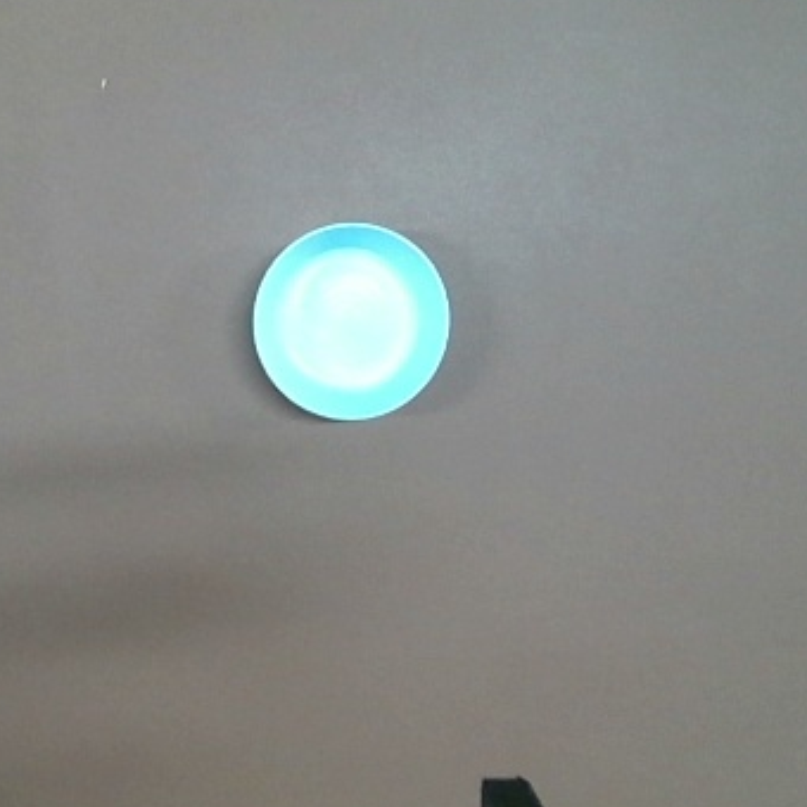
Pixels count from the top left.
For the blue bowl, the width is 121 mm.
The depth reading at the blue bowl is 589 mm.
